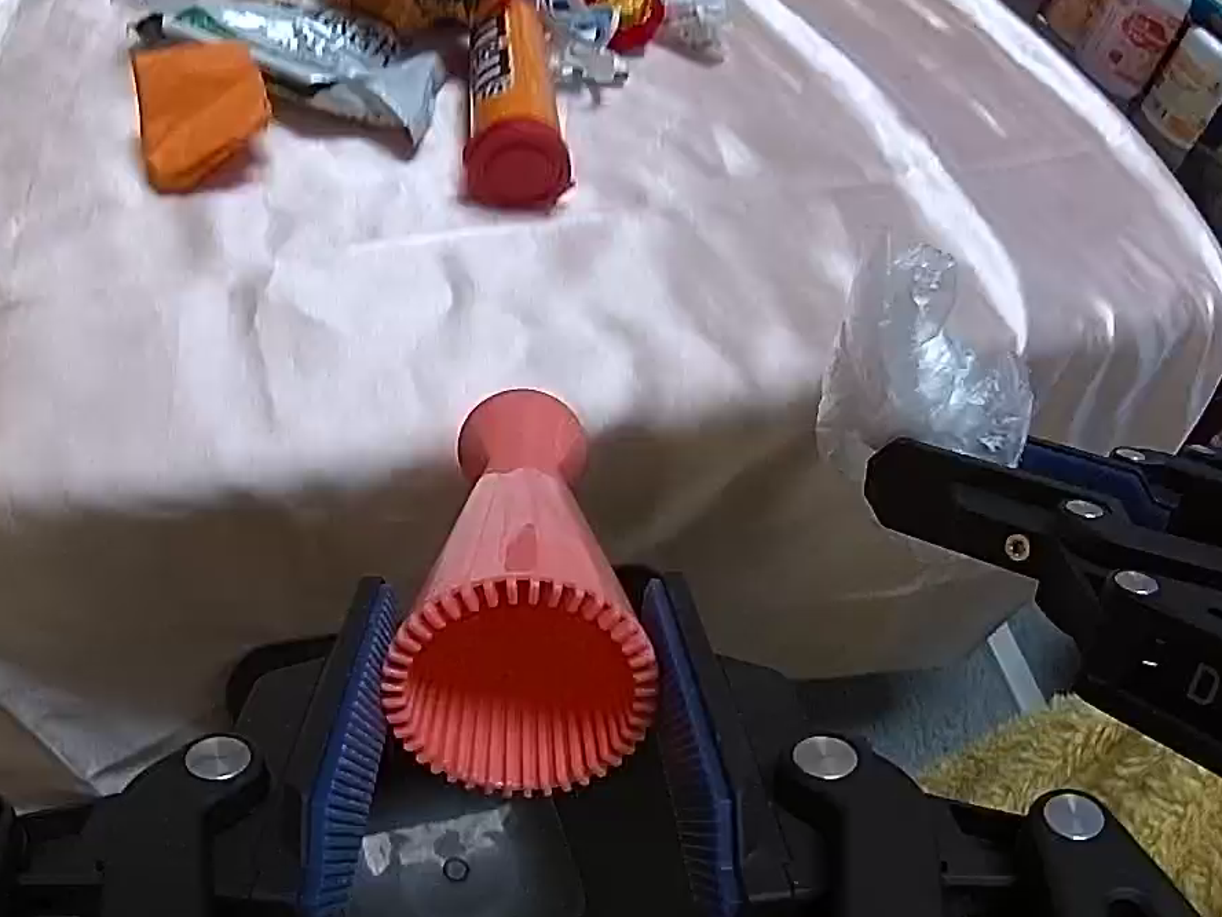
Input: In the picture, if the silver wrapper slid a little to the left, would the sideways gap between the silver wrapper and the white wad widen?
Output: Yes.
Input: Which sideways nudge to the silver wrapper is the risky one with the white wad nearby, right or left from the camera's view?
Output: Right.
